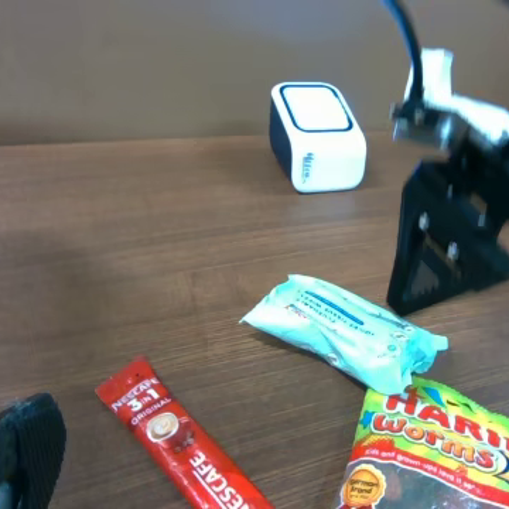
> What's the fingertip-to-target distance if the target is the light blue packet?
about 22.8 centimeters
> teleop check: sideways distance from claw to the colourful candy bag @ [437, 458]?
right 7.3 centimeters
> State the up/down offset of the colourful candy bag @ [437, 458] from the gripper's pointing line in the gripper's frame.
down 12.9 centimeters
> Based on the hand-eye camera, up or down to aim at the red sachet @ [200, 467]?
down
